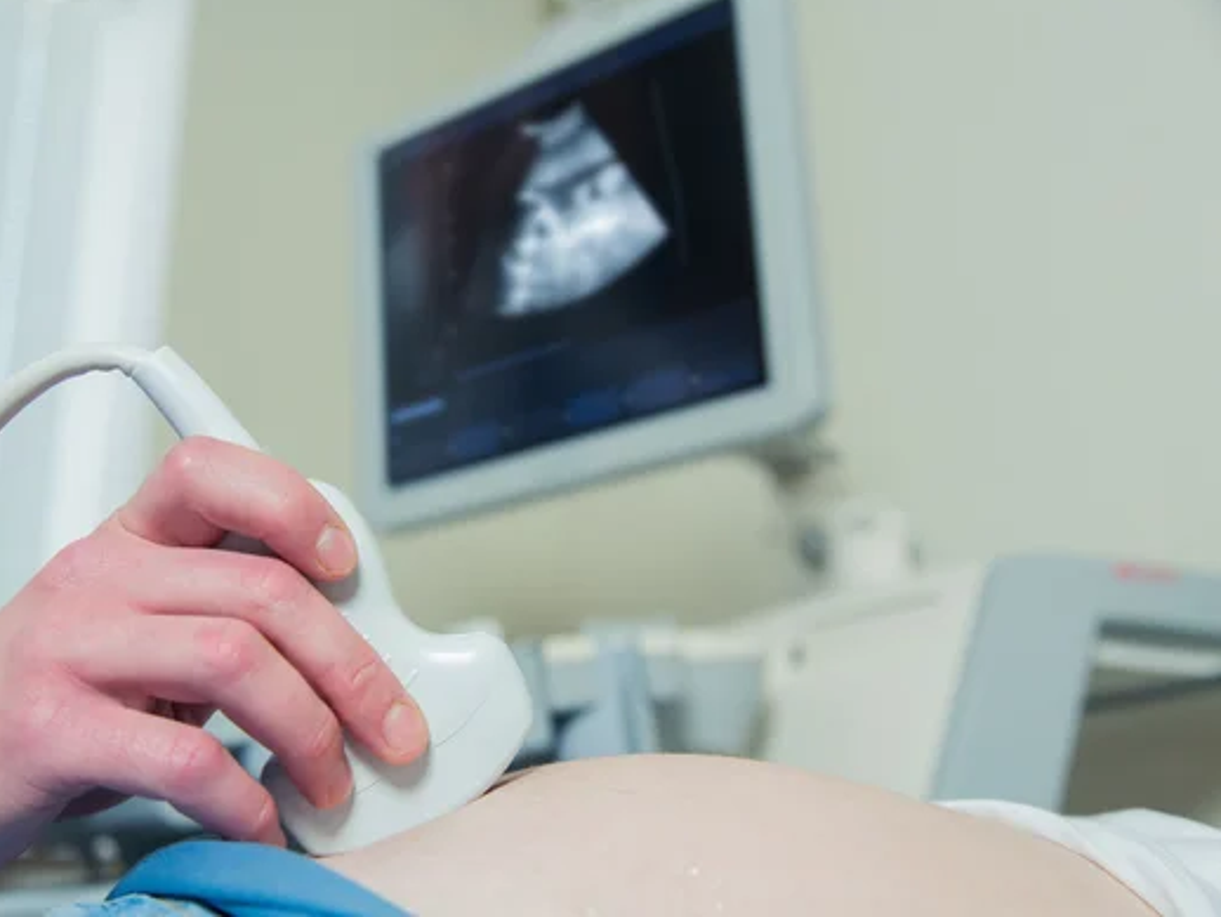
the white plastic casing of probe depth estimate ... 0.521m
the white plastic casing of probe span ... 0.135m
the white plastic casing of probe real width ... 0.065m
